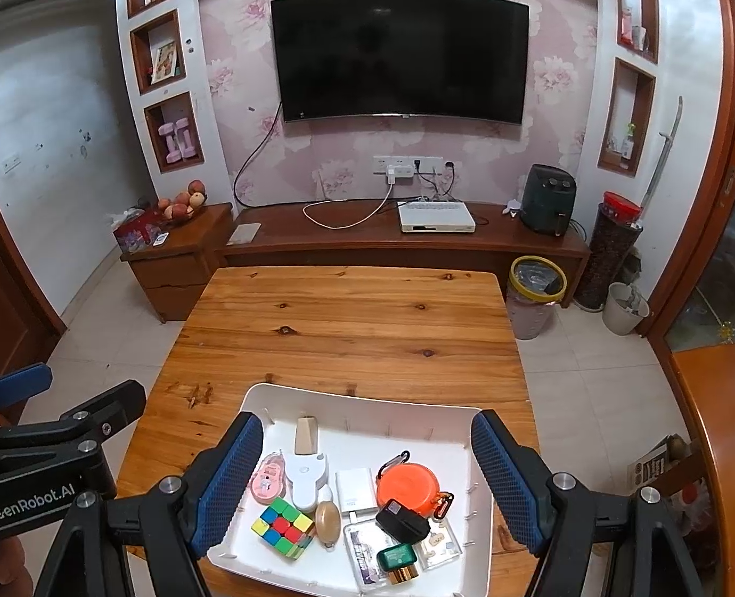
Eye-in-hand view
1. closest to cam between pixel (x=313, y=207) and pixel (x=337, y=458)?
pixel (x=337, y=458)
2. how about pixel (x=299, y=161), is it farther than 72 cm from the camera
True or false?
true
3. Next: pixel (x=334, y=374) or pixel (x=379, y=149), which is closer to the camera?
pixel (x=334, y=374)
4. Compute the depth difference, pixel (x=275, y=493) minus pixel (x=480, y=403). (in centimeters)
-10.8
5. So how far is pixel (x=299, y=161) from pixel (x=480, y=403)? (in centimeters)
140.3
